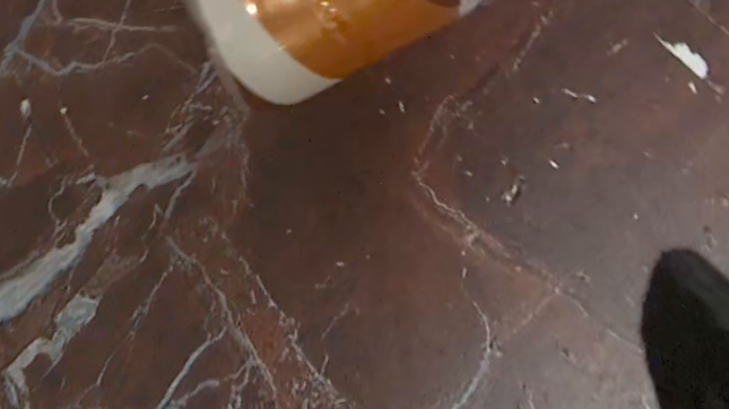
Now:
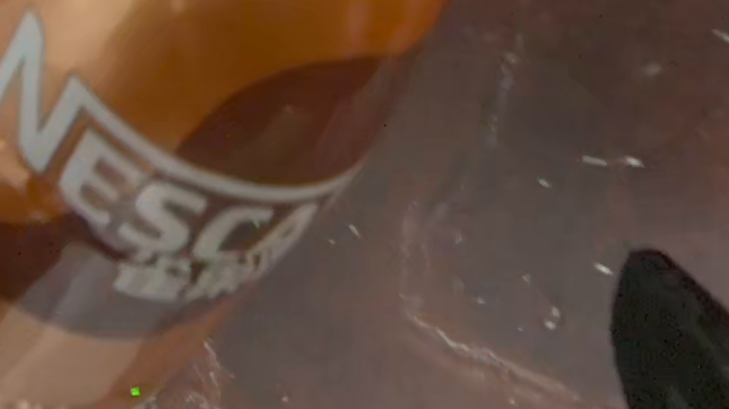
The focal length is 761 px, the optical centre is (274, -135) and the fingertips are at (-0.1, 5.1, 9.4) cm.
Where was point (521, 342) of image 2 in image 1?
[483, 212]
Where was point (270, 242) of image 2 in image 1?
out of view
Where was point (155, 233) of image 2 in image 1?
out of view
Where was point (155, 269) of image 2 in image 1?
out of view
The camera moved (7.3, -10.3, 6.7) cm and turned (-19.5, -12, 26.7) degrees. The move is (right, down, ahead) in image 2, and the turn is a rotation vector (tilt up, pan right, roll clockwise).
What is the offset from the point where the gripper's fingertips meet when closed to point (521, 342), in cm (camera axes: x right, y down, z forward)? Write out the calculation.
Same point in image 1: (483, 212)
Lens distortion: small
Corrected for the turn = (483, 212) rotated by (19.5, 12, -26.7) degrees = (724, -209)
Parallax in y = -209 - 342 = -551 px
Pixels from centre = -209 - (-135) = -74 px
Depth = (focal length * move down - pixels from centre * move ahead) / parallax = (761 * (-10.3) - (-74) * 6.7) / (-551) = (-7838.3 - (-495.8)) / (-551) = -7342.5 / (-551) = 13.3 cm
Right of the camera: about 4.3 cm
Down from the camera: about 7.8 cm
From the fingertips = (right, down, depth) - fingertips = (4.3, 7.8, 13.3) - (-0.1, 5.1, 9.4) = (4.4, 2.7, 3.9) cm
Between the fingers? no
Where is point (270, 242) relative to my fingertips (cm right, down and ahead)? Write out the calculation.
Same point in image 1: out of view, so can't triangulate
Depth: about 8.4 cm
Right of the camera: about 0.0 cm
Down from the camera: about 3.9 cm
From the fingertips = (right, down, depth) - fingertips = (0.0, 3.9, 8.4) - (-0.1, 5.1, 9.4) = (0.1, -1.2, -1.0) cm
Between the fingers? maybe
